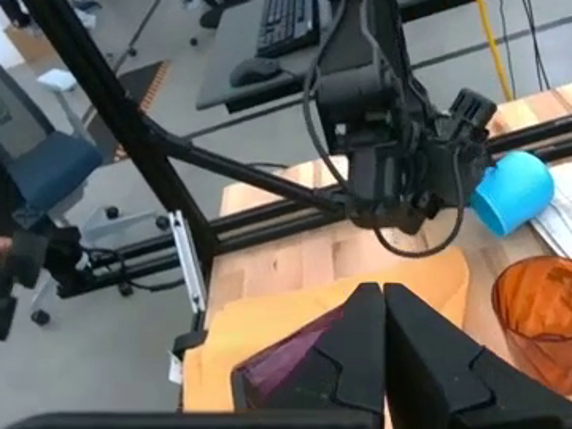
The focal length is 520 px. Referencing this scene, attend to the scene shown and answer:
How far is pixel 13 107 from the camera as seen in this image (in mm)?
2126

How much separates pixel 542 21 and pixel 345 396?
3134 mm

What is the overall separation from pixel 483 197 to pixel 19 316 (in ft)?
7.42

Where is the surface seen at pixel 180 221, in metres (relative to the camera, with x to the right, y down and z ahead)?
(-0.155, 0.011, 0.790)

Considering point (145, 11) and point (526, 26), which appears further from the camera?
point (145, 11)

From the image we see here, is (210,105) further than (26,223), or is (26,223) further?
(210,105)

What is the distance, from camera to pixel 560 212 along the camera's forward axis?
64.0cm

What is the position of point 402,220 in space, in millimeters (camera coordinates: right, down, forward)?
(126, 6, 546)

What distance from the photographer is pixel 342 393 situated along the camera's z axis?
0.202 ft

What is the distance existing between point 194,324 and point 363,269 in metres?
0.26

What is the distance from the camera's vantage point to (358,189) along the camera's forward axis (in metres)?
0.49

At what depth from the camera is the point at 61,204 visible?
6.559 feet

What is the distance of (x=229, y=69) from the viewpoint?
1223mm

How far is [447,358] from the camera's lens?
0.230ft

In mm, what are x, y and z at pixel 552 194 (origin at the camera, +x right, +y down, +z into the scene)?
(342, -26, 629)

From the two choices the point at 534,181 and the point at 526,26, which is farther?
the point at 526,26

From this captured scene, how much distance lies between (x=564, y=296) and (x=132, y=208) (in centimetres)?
247.1

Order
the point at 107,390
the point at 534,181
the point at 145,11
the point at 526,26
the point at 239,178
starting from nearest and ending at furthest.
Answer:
the point at 534,181
the point at 239,178
the point at 107,390
the point at 526,26
the point at 145,11

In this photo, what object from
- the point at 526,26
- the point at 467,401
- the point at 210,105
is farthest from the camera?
the point at 526,26

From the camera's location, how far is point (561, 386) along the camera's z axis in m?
0.43

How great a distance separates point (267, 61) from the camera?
1.14 metres

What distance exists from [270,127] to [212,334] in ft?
7.02

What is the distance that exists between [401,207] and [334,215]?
29.8 cm
